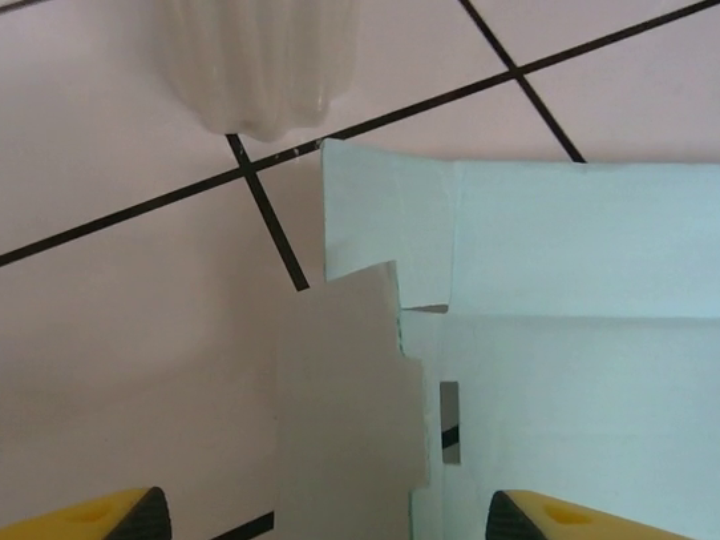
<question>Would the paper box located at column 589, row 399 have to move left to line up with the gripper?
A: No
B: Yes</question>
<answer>B: Yes</answer>
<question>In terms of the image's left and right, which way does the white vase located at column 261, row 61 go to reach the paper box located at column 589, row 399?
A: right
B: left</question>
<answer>A: right</answer>
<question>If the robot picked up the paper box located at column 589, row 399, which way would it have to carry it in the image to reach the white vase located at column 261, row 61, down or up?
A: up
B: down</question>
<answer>A: up</answer>
